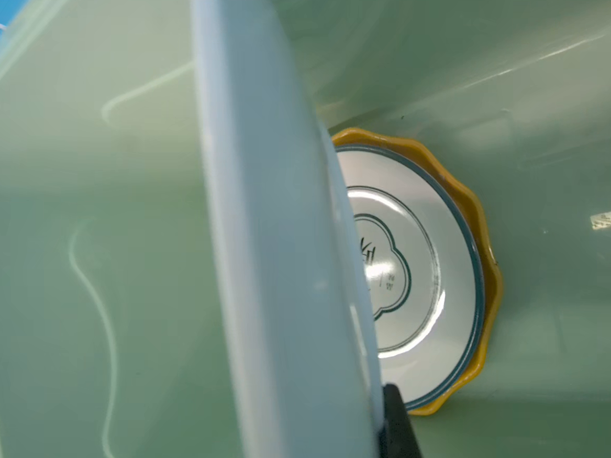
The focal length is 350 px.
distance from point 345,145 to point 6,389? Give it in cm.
21.1
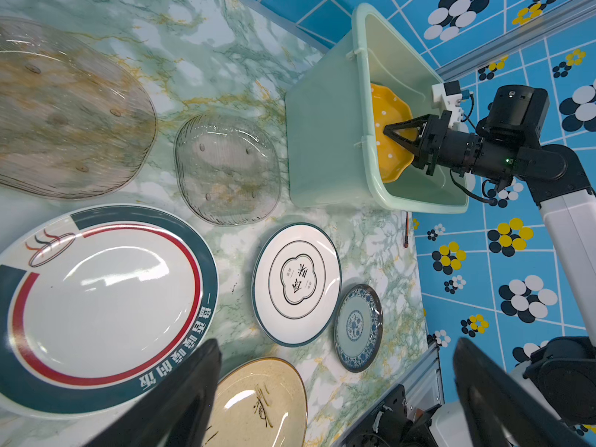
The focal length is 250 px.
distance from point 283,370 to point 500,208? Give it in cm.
63.3
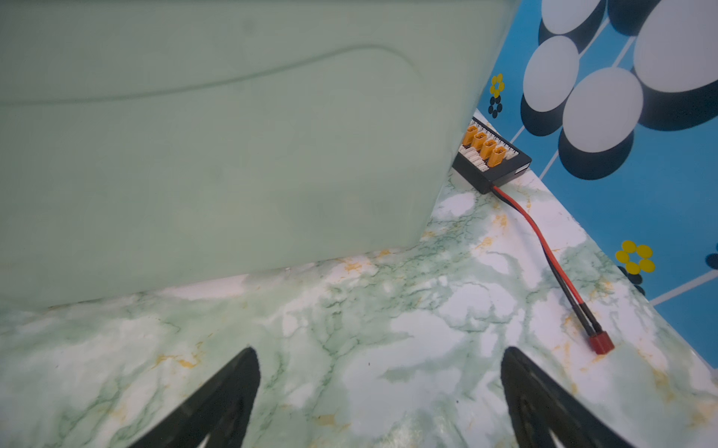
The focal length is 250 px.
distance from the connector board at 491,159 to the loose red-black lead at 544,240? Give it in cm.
10.2
